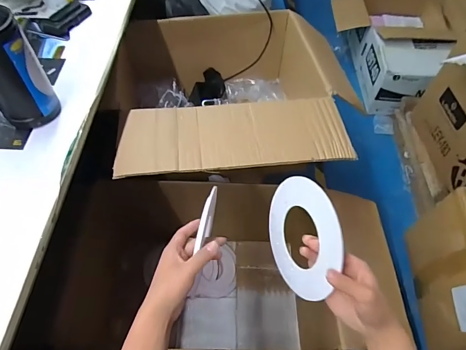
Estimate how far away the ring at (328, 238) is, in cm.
55.6
